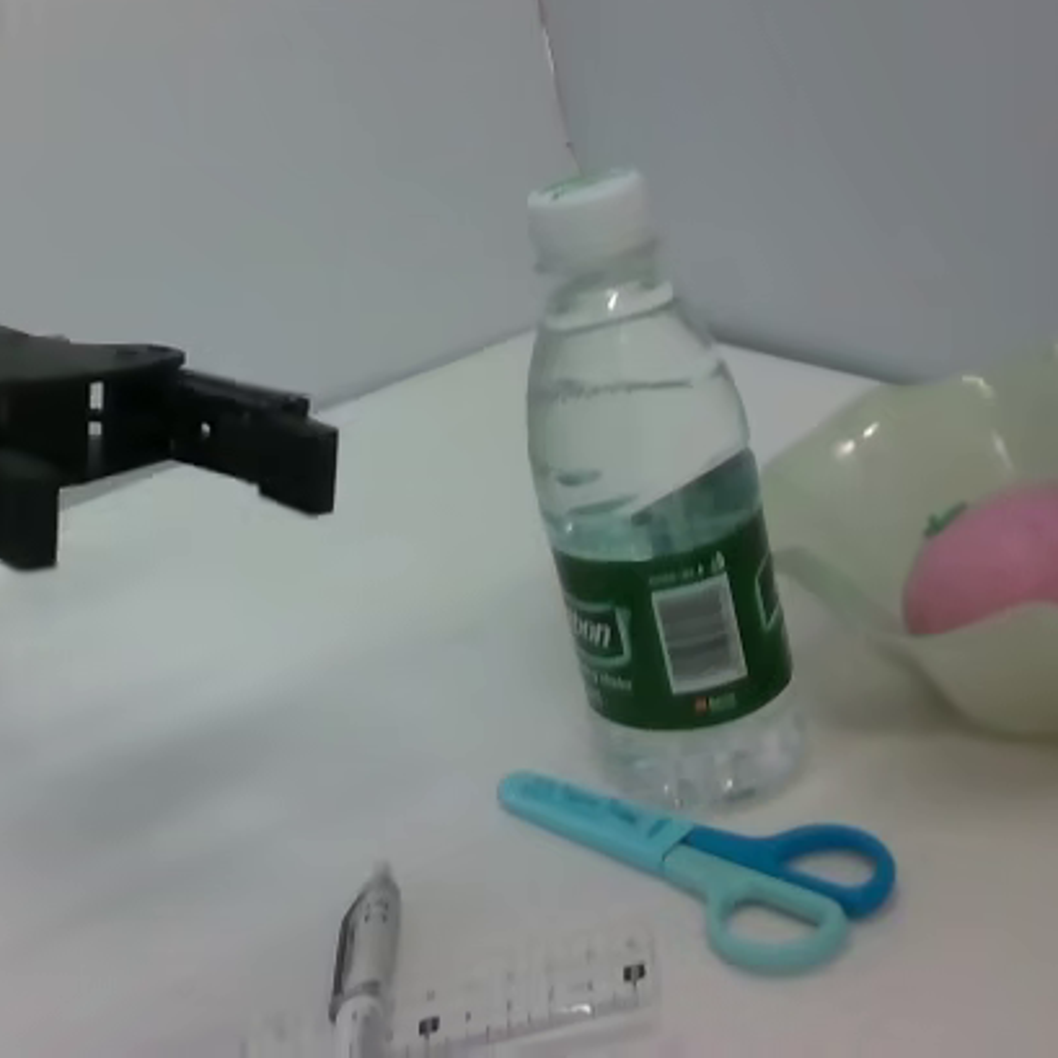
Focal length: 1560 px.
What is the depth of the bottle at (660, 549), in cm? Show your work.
Real size ≈ 17.5 cm
Edge pixels: (584, 184), (713, 799)
Size in pixels = √((713 - 584)² + (799 - 184)²) = 628 px
Depth = focal length · real size / size in pixels = 1560 · 17.5 / 628 = 43.5 cm
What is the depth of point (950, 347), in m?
0.661
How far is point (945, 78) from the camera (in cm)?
60.9
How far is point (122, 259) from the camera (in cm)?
84.8
